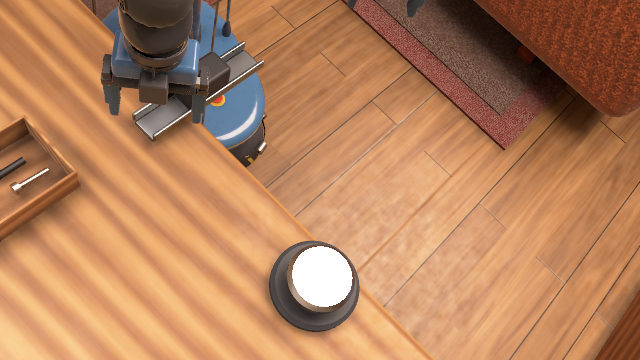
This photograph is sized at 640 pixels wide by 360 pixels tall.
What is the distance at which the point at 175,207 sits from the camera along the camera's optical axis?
98.9cm

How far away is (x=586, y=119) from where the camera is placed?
235.4 centimetres

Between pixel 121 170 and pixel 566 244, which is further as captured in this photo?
pixel 566 244

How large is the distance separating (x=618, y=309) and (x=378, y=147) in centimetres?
97.6

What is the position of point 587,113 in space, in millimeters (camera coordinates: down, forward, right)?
(-263, 2369, 1058)

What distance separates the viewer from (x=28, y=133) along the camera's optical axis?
3.203 feet

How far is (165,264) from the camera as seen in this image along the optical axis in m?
0.945

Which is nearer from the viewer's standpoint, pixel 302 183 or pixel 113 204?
pixel 113 204

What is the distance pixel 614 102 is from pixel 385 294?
101.1cm

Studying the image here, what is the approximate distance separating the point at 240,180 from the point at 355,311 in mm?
296

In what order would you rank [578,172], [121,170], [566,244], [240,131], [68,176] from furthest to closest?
[578,172], [566,244], [240,131], [121,170], [68,176]

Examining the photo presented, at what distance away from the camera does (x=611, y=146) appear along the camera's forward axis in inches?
91.53

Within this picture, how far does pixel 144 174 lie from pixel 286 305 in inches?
12.67

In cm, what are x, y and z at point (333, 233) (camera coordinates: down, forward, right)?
(16.9, 189.3, 4.3)

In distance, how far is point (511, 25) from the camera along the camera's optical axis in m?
2.113

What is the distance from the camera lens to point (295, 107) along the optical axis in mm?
2058

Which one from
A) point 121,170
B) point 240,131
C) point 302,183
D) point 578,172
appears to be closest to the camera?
point 121,170

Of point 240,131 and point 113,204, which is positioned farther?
point 240,131

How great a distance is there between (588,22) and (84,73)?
1.556 m

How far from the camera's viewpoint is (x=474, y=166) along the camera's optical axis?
2131 mm

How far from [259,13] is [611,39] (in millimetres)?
1191

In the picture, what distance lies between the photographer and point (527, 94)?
2316 mm

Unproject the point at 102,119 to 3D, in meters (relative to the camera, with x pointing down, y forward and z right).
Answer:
(-0.103, 1.024, -0.372)
